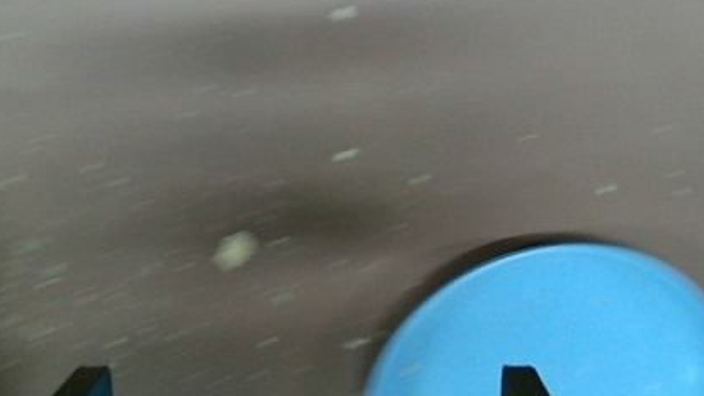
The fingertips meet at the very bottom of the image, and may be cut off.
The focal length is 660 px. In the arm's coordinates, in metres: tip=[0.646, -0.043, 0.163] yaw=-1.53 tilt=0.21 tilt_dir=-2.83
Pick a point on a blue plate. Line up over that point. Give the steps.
Blue plate: pixel (630, 345)
Spot straight below the gripper: (310, 157)
Error right in the image ≈ 0.173 m
Error up in the image ≈ -0.115 m
Image right, in the arm's axes = (cos(yaw), sin(yaw)) = (cos(-1.53), sin(-1.53)) = (0.041, -0.999)
Image up, in the arm's axes = (-sin(yaw), cos(yaw)) = (0.999, 0.041)
Move = error right * image right + error up * image up = 0.173 * (0.041, -0.999) + (-0.115) * (0.999, 0.041) = (-0.108, -0.178) m
Goal = tip + move = (0.646, -0.043) + (-0.108, -0.178) = (0.538, -0.221) m
Distance to move = sqrt((-0.108)^2 + (-0.178)^2) = 0.208 m
Lined up before the move (within 0.02 m)? 0.208 >= 0.02, so no
